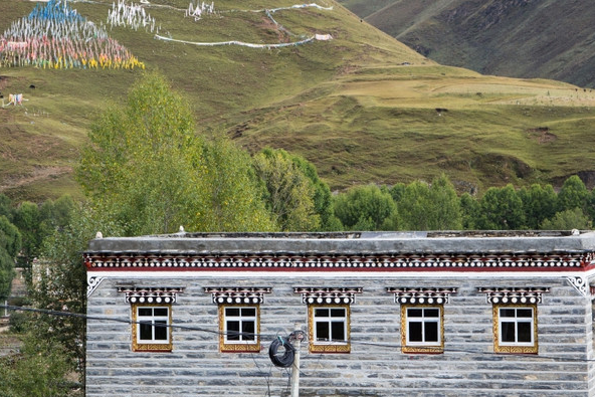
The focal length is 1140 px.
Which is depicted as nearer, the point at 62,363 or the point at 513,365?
the point at 513,365

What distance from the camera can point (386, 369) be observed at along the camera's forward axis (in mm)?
31426

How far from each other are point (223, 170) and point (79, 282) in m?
27.9

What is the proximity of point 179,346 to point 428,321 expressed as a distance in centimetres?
705

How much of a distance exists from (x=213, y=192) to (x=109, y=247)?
3410cm

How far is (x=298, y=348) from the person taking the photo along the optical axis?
22367 millimetres

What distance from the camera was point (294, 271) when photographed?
3188 centimetres

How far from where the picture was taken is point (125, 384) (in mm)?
32348

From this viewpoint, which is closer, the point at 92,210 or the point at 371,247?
the point at 371,247

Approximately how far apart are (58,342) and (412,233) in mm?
13136

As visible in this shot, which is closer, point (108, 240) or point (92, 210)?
point (108, 240)

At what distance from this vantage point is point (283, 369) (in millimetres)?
31754

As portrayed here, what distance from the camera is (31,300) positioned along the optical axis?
41.4 metres

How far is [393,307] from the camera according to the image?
31.5 metres

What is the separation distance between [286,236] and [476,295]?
1024 centimetres

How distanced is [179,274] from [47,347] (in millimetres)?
10019

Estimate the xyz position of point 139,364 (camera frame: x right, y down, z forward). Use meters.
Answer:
(-4.51, 4.72, 32.34)

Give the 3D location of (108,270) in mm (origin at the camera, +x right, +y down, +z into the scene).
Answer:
(-5428, 2074, 32546)

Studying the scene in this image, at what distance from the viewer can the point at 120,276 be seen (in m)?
32.5

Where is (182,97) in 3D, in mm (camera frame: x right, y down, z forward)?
(-7512, -6553, 74407)

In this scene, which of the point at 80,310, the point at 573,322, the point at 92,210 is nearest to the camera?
the point at 573,322

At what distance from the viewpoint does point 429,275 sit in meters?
31.3

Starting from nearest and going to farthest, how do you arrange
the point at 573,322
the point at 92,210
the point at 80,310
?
the point at 573,322, the point at 80,310, the point at 92,210
